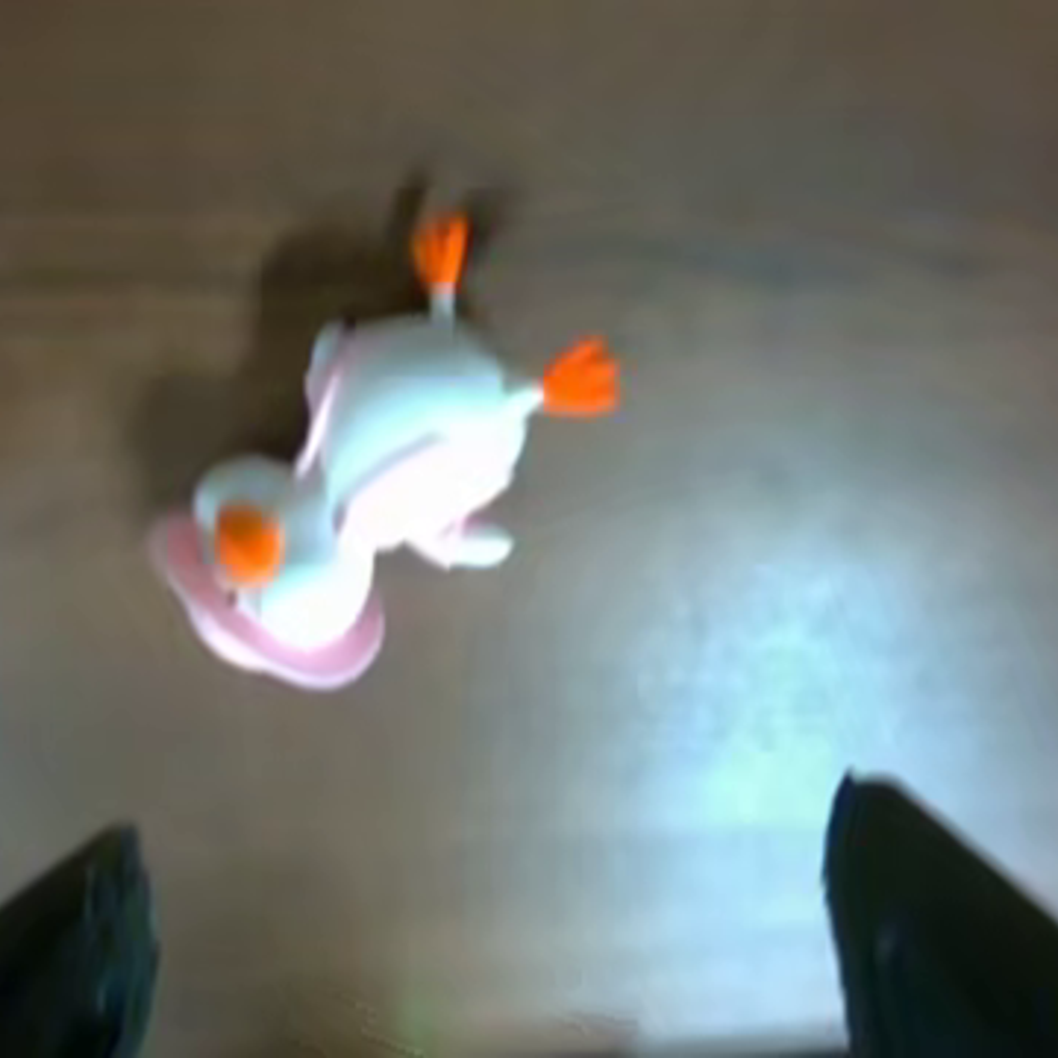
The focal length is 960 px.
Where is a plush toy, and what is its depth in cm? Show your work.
Position in the image: (283, 530)
Endpoints: (225, 656), (493, 355)
Apparent size = sqrt((493 - 225)**2 + (656 - 355)**2) = 403 px
Physical size ~ 10.3 cm
Distance = focal length * physical size / apparent size = 960 * 10.3 / 403 = 24.5 cm
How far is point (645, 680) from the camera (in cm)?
31.3
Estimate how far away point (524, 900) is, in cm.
34.7
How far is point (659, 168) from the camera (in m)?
0.25
